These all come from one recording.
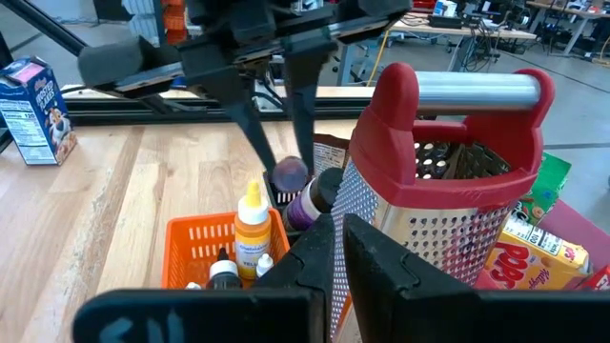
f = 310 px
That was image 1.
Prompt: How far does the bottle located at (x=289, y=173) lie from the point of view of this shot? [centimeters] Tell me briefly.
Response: It's roughly 17.2cm from the lens.

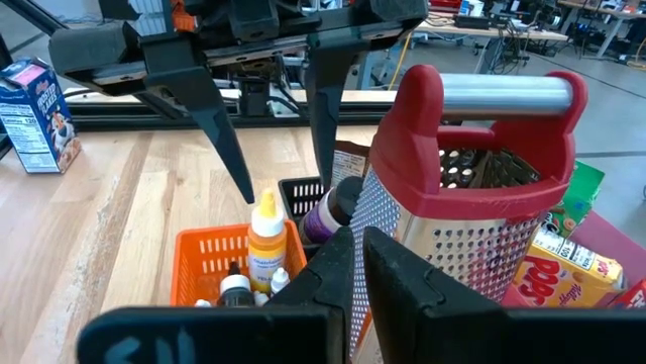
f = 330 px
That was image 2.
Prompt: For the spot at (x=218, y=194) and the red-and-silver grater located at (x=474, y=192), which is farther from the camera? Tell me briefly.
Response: I'd go with the spot at (x=218, y=194).

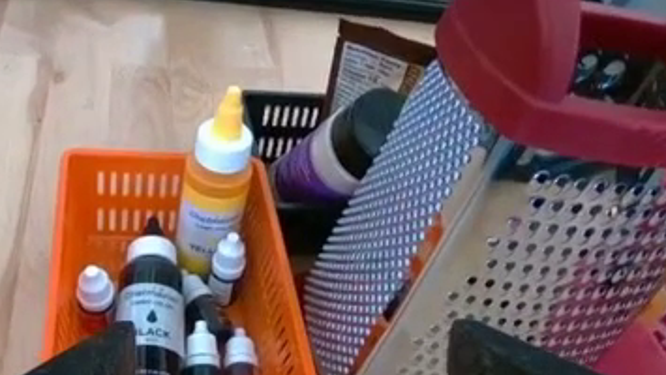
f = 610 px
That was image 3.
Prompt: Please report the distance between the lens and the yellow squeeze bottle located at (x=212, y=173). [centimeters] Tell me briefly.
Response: It's 29.3cm away.

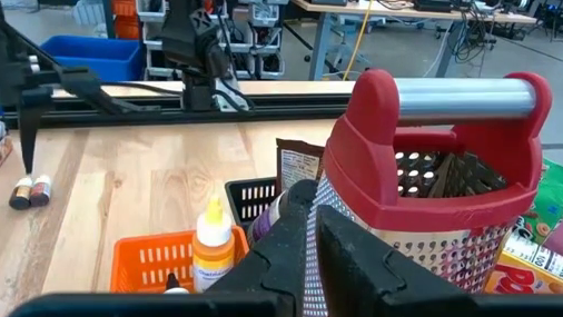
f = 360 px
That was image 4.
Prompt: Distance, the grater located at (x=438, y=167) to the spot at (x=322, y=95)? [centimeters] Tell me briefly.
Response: I'd say 47.4cm.

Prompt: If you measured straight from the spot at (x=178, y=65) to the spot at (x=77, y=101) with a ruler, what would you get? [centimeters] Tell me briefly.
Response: About 18.1cm, straight-line.

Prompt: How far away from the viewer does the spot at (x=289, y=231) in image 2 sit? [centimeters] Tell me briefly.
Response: 33.0cm from the camera.

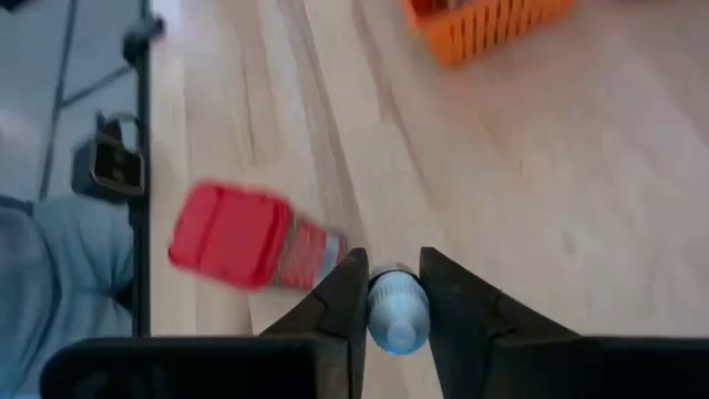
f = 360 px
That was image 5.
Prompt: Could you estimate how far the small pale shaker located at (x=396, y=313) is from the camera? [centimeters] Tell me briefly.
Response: I'd estimate 8.2cm.

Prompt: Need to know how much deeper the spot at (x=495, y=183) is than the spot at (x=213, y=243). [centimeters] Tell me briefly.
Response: Close to 4.3cm.

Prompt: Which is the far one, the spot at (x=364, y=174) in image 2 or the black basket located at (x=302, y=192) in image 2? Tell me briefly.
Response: Looks like the black basket located at (x=302, y=192) in image 2.

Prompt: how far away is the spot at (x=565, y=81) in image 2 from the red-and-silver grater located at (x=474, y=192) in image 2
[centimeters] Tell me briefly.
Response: About 9.2cm, straight-line.

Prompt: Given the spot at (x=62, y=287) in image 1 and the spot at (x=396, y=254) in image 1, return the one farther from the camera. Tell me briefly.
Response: I think the spot at (x=62, y=287) in image 1.

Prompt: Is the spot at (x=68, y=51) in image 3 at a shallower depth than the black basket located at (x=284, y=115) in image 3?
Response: No

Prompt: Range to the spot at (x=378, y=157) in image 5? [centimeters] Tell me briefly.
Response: Maybe 25.1cm.

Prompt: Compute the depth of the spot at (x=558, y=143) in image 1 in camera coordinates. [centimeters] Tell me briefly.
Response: About 258.5cm.

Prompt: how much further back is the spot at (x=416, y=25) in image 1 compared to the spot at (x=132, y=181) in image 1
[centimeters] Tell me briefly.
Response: Roughly 179.1cm farther from the camera.

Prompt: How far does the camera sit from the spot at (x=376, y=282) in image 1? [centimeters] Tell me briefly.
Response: 6.9cm from the camera.

